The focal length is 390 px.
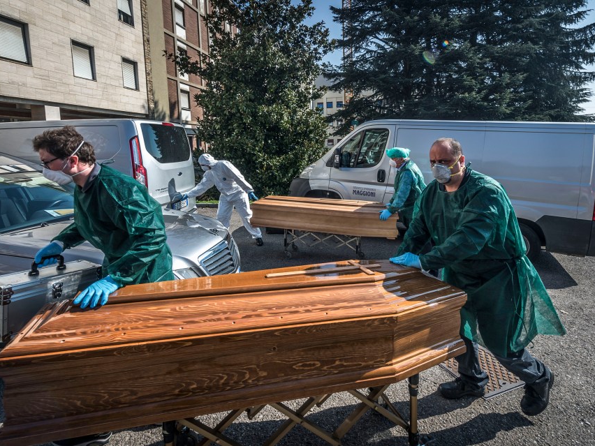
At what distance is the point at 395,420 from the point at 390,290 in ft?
2.75

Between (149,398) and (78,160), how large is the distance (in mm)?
1437

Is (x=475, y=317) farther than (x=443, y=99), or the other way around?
(x=443, y=99)

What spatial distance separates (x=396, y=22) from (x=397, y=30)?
0.27 meters

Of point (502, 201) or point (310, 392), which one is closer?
point (310, 392)

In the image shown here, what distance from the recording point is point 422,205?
2864 millimetres

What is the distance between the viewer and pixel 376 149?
23.7 ft

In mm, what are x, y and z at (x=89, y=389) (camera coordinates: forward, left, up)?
(1601, 846, -675)

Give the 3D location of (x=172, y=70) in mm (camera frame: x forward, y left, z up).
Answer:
(23213, 7385, 9012)

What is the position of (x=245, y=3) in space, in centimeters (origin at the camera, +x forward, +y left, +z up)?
(1310, 173, 732)

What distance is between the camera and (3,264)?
2.93 meters

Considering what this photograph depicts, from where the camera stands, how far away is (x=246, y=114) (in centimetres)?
1201

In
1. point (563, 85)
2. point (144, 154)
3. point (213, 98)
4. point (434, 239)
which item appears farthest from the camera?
point (563, 85)

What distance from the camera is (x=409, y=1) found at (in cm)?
1443

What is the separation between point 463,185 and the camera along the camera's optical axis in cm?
256

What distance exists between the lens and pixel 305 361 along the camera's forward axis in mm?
1827

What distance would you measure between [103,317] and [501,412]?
271 centimetres

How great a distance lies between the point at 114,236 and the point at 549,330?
288 centimetres

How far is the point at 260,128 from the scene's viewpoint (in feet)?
39.9

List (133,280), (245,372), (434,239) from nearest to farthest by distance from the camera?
(245,372) < (133,280) < (434,239)

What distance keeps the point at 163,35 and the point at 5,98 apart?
11354 millimetres

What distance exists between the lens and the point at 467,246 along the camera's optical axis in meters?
2.29

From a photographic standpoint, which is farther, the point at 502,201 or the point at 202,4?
the point at 202,4
